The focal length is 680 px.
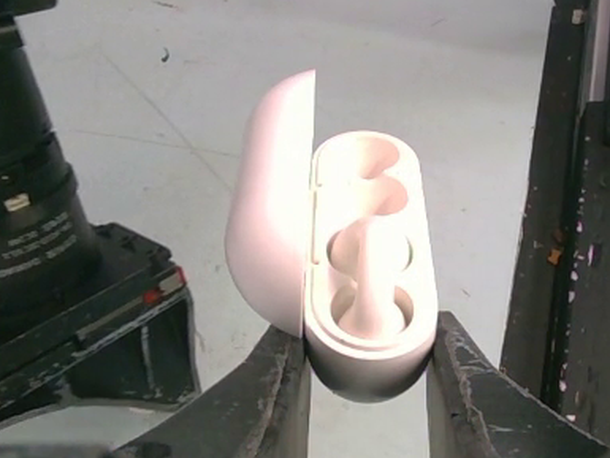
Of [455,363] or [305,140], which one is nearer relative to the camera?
[455,363]

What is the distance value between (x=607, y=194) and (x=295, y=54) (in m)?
0.23

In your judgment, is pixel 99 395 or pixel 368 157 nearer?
pixel 368 157

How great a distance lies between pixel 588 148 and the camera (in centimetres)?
42.1

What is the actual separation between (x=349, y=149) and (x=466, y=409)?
0.234 feet

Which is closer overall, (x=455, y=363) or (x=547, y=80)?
(x=455, y=363)

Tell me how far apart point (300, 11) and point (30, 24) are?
18.3 cm

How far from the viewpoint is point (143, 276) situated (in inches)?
10.88

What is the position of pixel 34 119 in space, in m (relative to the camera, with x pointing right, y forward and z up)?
(-0.090, 0.243, 0.037)

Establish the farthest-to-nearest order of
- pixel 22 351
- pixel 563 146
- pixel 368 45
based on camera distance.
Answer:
1. pixel 368 45
2. pixel 563 146
3. pixel 22 351

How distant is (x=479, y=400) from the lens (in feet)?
0.30

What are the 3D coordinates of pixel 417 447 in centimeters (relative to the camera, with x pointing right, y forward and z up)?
(5.9, 34.6, -11.3)

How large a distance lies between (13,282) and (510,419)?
0.698 feet

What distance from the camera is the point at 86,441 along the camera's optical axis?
1.171 ft

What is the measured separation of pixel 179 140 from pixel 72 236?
0.19 metres

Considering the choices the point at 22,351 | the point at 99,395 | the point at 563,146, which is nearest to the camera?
the point at 22,351

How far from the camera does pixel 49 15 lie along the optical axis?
49.3 centimetres

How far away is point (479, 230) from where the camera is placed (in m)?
0.40

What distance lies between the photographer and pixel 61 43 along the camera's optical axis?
1.575 ft

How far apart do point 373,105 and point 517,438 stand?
1.269 feet

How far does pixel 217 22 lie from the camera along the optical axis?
1.590 feet

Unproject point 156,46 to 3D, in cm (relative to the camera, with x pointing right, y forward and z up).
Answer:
(-9.8, 47.7, 12.3)

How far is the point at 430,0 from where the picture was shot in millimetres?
490
